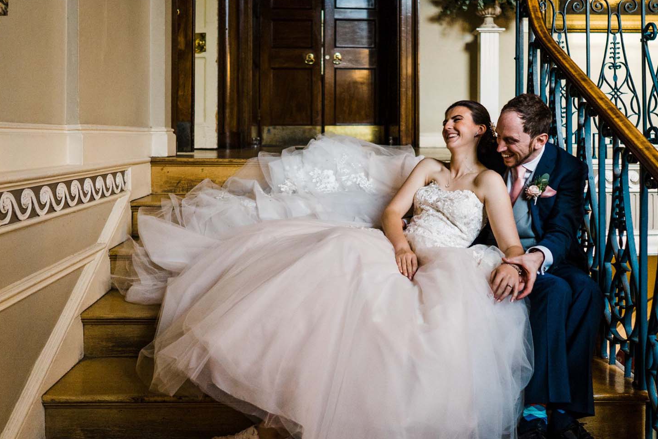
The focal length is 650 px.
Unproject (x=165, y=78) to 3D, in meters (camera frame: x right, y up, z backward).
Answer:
(-0.98, 0.85, -3.99)

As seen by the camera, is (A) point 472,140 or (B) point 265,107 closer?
(A) point 472,140

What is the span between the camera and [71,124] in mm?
2669

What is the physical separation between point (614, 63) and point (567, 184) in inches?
87.7

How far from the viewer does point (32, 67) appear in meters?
2.34

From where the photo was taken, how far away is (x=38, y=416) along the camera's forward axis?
2.24 meters

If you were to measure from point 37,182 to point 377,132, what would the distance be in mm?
5053

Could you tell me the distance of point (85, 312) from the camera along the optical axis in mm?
2652

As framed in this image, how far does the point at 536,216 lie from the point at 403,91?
152 inches

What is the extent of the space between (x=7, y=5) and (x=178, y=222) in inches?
42.6

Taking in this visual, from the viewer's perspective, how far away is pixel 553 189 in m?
2.47

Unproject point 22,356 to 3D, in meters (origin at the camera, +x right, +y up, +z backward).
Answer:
(-0.99, -0.45, -2.18)

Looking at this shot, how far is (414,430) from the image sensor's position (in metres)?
1.75

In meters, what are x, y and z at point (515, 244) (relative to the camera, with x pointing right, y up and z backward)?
(0.66, -0.09, -2.31)

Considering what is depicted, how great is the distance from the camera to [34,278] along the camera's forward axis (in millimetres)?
2226

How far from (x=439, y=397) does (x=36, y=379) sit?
4.50 ft

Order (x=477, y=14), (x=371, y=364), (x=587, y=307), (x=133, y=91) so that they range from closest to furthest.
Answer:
(x=371, y=364), (x=587, y=307), (x=133, y=91), (x=477, y=14)

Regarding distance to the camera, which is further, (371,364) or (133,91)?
(133,91)

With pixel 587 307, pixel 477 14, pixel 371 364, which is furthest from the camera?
pixel 477 14

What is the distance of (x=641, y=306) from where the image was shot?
2235mm

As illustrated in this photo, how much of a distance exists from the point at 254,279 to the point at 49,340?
0.84 m

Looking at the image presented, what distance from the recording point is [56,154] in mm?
2557

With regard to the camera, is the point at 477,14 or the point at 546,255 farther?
the point at 477,14
